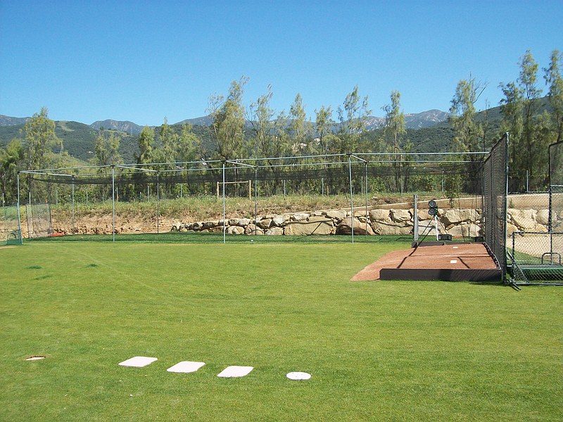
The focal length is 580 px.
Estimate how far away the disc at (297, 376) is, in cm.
535.1
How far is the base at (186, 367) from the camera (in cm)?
581.1
